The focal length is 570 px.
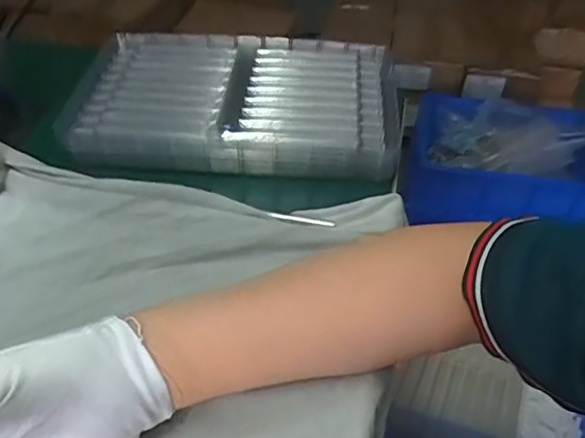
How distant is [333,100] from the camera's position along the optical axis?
48.9 centimetres

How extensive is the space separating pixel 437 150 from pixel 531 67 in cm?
60.1

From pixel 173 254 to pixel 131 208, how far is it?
53 mm

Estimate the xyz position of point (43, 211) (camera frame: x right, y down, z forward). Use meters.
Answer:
(-0.190, -0.006, 0.434)

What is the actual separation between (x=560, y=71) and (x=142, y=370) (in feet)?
6.066

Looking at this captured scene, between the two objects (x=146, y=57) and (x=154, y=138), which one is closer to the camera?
(x=154, y=138)

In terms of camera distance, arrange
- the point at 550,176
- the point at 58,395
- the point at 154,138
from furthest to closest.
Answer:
the point at 550,176
the point at 154,138
the point at 58,395

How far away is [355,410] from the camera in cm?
32.6

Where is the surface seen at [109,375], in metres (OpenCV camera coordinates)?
(-0.090, 0.077, 0.279)

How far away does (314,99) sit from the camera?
48.6 cm

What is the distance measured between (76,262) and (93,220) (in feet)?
0.116

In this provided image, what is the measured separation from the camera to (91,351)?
0.918 feet

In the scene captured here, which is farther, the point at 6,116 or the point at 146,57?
the point at 146,57

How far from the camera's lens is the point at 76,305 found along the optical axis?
1.274 ft

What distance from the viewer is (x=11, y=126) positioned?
0.483 meters

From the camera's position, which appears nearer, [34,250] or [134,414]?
[134,414]

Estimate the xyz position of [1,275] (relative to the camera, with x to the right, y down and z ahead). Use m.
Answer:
(-0.205, 0.040, 0.400)

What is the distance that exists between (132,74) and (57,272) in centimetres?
21.5

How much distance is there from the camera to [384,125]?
1.595 ft

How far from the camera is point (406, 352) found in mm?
328

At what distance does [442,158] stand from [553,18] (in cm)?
63.1

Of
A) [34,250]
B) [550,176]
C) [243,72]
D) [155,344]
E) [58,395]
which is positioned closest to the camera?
[58,395]

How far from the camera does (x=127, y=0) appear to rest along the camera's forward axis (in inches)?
53.89
